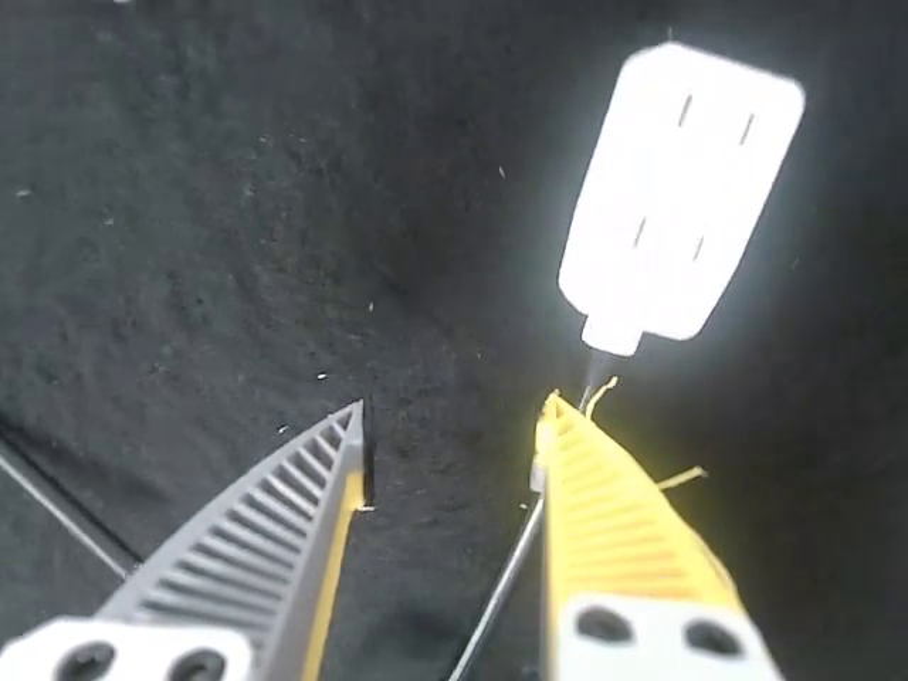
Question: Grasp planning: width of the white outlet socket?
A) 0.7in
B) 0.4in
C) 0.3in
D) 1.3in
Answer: D)

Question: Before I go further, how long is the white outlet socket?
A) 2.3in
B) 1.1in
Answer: A)

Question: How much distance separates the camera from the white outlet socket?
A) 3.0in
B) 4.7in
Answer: B)

